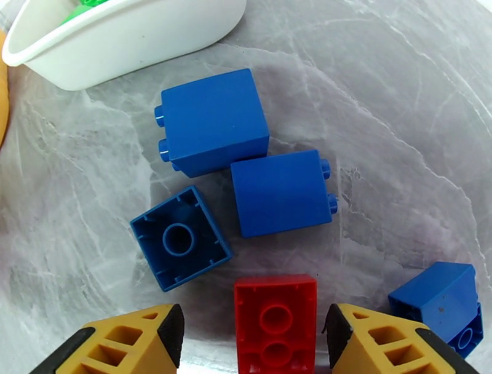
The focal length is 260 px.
The white dish seen at (122, 37) is the target; the vertical direction the red lego seen at (275, 307) needs to travel in the image is up.
Taking the red lego seen at (275, 307) as reference, the white dish seen at (122, 37) appears on the left side in the photo.
